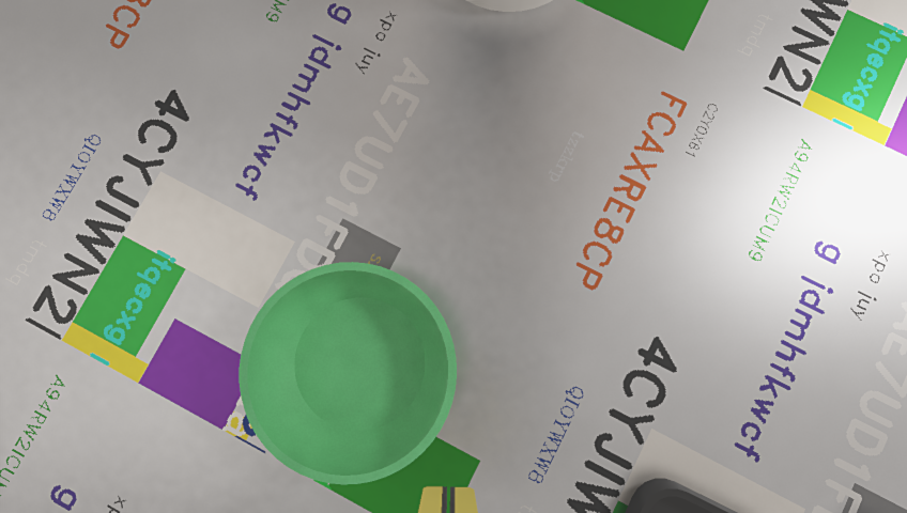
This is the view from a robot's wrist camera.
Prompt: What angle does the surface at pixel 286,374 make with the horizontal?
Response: 48 degrees

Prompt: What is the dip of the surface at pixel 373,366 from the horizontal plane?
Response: 0 degrees

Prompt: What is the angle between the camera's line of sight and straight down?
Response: 5 degrees

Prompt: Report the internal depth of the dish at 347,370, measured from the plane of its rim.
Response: 24 mm

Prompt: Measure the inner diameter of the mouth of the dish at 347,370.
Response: 88 mm

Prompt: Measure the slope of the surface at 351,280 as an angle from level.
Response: 62 degrees

